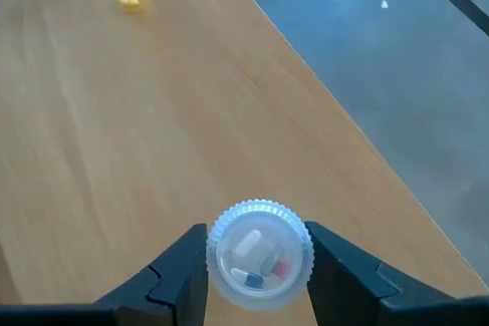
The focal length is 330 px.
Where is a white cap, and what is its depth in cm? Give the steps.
Location: (258, 242)
Endpoints: (260, 200), (260, 310)
Span in the image = 310 − 200 = 110 px
Actual span ≈ 3.1 cm
Distance = focal length × actual span / span in the image = 330 × 3.1 / 110 = 9.3 cm
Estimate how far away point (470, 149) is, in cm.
115.3
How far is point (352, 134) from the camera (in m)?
0.174
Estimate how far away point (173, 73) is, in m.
0.192
